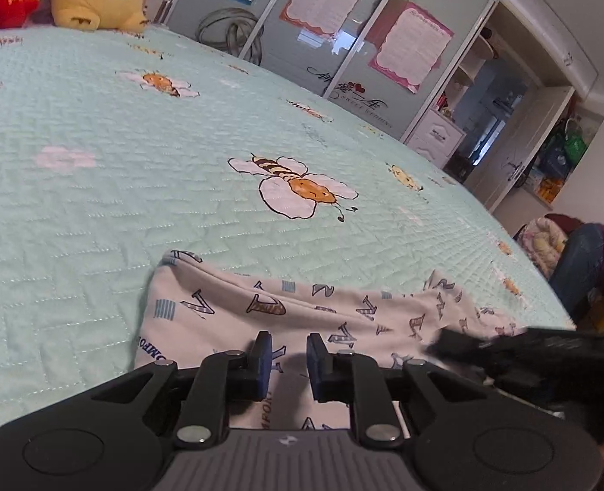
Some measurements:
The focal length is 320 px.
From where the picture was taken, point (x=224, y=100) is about 51 cm away.
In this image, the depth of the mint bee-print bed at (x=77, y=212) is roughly 16 cm.
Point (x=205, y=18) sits 179 cm from the camera.
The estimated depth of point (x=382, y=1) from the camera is 172 cm.
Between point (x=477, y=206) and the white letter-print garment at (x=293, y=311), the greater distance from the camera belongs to point (x=477, y=206).
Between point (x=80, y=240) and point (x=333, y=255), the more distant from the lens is point (x=333, y=255).
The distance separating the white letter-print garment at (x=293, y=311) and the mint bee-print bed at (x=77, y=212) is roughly 14 cm.
